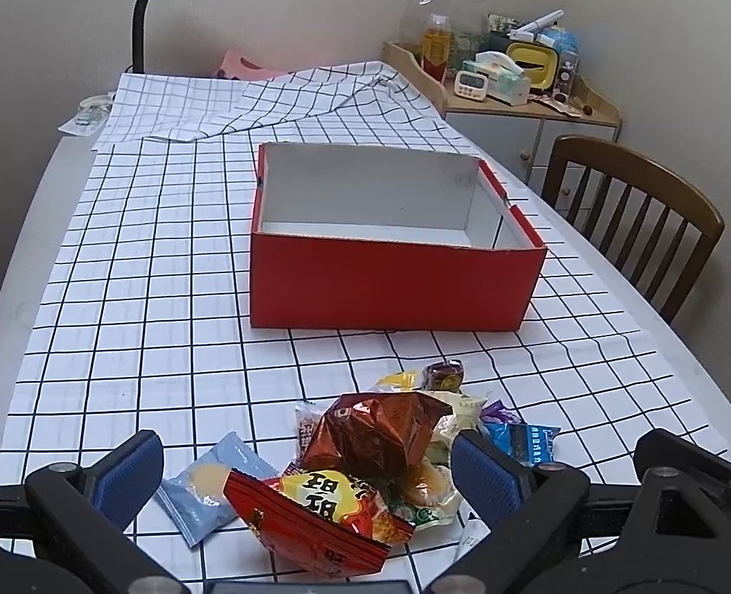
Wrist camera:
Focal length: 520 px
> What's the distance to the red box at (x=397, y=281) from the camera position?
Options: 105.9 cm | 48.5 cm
48.5 cm
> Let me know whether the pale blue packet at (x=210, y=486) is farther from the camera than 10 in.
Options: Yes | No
Yes
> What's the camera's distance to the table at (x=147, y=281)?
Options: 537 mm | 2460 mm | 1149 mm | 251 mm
537 mm
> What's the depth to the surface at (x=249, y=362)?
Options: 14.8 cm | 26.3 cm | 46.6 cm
46.6 cm
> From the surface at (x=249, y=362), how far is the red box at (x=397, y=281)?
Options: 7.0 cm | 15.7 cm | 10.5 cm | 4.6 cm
15.7 cm
